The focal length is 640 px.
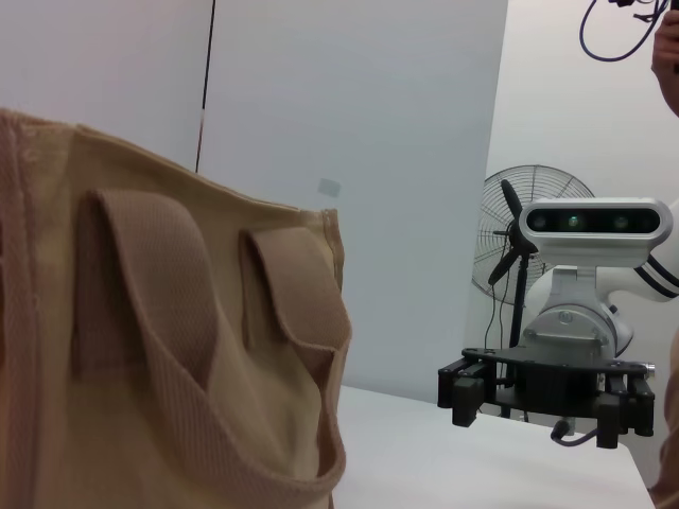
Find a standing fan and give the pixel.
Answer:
[520, 244]

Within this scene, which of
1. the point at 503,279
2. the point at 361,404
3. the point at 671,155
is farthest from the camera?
the point at 503,279

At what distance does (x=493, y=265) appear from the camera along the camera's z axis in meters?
2.665

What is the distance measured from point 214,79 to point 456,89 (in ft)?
1.141

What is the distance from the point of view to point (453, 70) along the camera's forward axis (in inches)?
33.66

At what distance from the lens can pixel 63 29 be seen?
0.632 m

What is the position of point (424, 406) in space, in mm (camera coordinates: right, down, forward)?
(119, 193, 837)

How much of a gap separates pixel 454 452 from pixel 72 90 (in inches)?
21.12

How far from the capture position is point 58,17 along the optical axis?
62.3cm

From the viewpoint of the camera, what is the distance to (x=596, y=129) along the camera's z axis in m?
2.327

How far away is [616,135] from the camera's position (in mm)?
2313

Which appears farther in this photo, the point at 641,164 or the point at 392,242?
the point at 641,164

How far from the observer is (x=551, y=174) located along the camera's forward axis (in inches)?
94.08

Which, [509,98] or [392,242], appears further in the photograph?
[509,98]

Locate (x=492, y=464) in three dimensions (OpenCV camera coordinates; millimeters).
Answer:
(160, 208, 651)

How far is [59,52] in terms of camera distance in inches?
24.82

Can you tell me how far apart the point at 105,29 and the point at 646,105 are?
6.901 ft

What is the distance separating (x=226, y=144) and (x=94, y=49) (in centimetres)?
27.8
